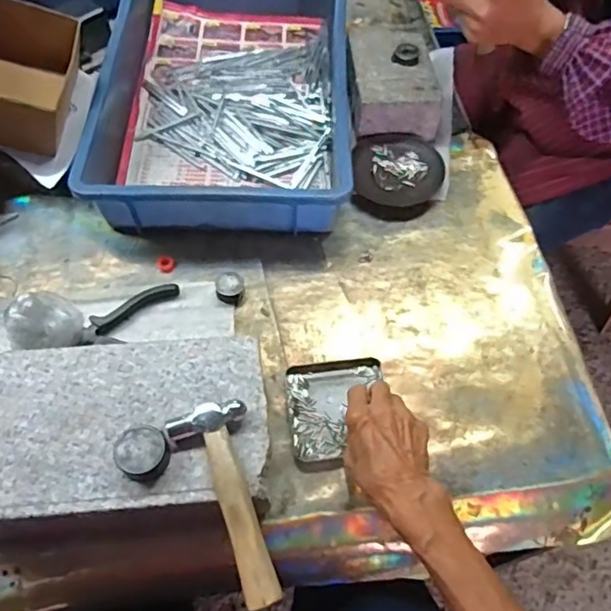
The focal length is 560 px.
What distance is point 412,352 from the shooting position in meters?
0.569

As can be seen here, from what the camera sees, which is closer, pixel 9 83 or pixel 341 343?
pixel 341 343

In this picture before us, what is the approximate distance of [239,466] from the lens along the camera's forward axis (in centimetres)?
42.1

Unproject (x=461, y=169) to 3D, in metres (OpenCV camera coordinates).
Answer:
(0.195, -0.169, 0.710)

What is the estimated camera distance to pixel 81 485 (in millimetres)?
417

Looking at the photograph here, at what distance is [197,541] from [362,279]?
31.4cm

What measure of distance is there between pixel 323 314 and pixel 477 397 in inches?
6.91

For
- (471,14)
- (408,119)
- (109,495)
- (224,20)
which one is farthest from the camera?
(224,20)

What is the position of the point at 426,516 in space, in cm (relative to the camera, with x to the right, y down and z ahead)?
(9.0, 15.7, 40.5)

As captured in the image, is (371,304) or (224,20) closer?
(371,304)

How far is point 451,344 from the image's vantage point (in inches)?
22.66

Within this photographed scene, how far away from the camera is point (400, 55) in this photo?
720 millimetres

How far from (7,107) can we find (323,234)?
0.356m

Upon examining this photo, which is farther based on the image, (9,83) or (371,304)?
(9,83)

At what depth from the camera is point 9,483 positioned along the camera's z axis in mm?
415

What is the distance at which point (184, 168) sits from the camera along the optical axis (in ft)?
2.282

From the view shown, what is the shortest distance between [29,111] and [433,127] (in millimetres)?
466

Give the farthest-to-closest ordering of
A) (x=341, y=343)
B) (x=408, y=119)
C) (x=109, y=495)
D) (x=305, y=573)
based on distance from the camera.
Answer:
(x=408, y=119) → (x=341, y=343) → (x=305, y=573) → (x=109, y=495)

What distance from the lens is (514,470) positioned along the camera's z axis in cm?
50.4

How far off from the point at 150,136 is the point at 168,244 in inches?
6.85

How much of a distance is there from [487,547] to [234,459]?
24.3cm

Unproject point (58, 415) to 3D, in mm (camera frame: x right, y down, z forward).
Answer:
(-199, 89, 444)

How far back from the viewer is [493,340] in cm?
57.7
